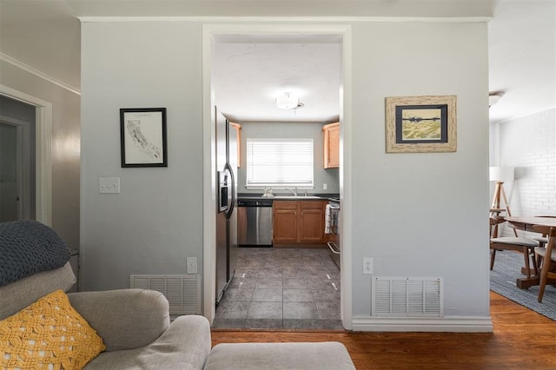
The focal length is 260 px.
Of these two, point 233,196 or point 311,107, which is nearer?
point 233,196

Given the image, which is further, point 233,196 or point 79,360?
point 233,196

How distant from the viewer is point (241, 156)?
17.8ft

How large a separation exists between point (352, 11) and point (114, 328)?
2.53 metres

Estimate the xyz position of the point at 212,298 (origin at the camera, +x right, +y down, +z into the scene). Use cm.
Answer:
(-53, 92, 213)

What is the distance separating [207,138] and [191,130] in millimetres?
142

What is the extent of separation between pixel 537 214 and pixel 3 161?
804 centimetres

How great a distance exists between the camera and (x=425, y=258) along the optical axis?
2102 millimetres

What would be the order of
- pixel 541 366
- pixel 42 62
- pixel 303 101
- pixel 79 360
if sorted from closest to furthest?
1. pixel 79 360
2. pixel 541 366
3. pixel 42 62
4. pixel 303 101

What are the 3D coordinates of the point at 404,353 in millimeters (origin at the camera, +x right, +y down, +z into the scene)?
(881, 1178, 1821)

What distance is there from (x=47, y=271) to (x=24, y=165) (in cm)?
317

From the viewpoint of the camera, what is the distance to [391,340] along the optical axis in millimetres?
1971

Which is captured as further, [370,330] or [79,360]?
[370,330]

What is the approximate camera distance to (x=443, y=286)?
6.86 ft

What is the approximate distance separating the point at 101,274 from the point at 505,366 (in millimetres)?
2968

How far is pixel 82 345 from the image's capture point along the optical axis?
1.07m

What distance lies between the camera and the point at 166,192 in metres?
2.12

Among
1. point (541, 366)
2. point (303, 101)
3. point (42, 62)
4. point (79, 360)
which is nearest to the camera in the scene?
point (79, 360)

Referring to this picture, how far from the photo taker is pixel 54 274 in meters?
1.23

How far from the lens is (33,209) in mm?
3340

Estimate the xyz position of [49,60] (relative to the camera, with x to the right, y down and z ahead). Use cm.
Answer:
(-240, -131, 275)

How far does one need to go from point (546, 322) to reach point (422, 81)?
7.49 feet

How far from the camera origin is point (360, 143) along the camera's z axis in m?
2.11
